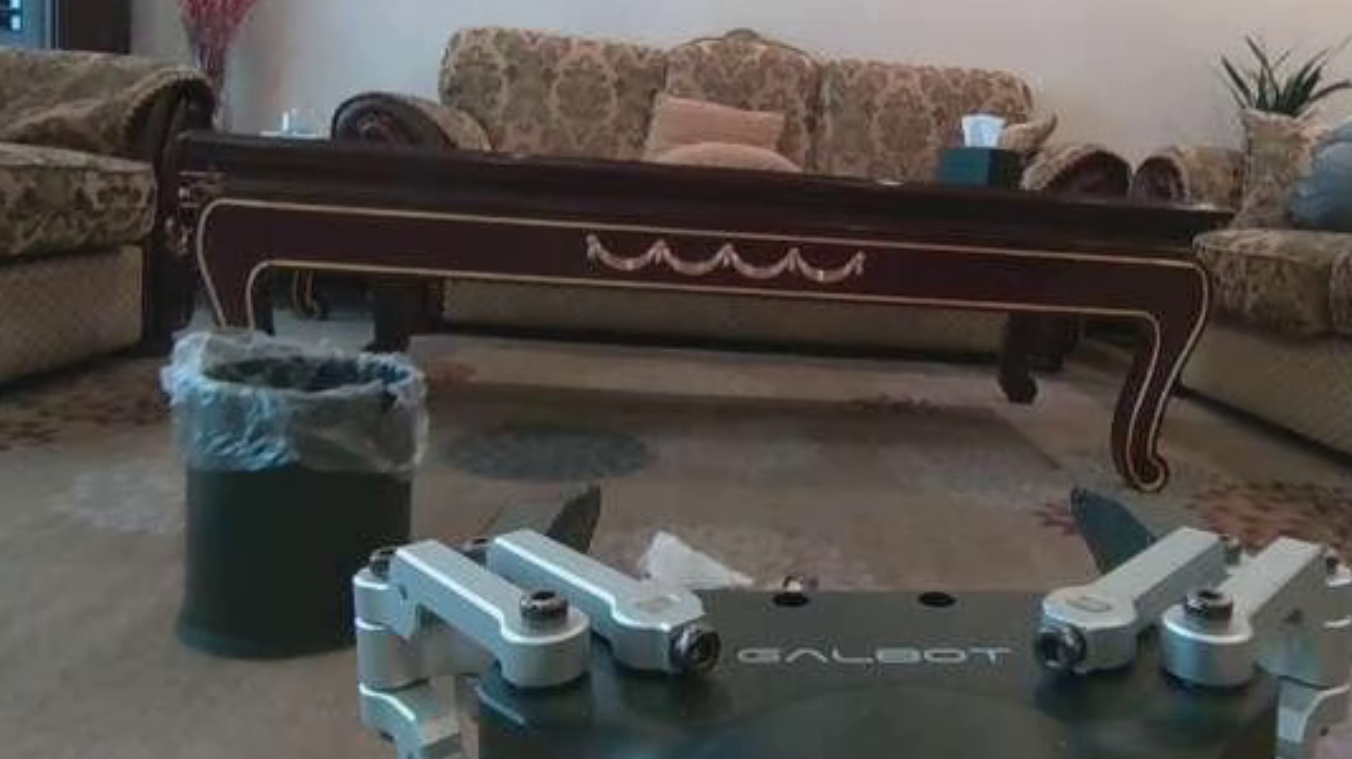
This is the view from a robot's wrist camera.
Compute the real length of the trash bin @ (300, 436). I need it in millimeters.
Approximately 344 millimetres.
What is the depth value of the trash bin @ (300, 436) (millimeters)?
Approximately 927 millimetres.
